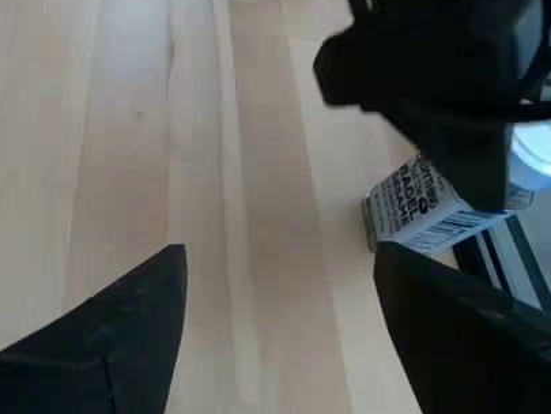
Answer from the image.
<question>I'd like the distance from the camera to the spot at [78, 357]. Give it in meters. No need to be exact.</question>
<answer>Approx. 0.06 meters.</answer>
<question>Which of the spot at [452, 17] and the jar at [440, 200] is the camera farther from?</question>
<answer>The jar at [440, 200].</answer>
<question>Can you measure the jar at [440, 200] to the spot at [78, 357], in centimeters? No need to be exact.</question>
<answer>Approx. 21 centimeters.</answer>
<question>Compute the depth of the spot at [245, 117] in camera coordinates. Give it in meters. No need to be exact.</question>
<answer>Approx. 0.29 meters.</answer>
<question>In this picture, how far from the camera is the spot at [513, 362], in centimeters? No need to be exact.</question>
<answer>Approx. 6 centimeters.</answer>
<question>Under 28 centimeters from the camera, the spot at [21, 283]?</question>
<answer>Yep.</answer>
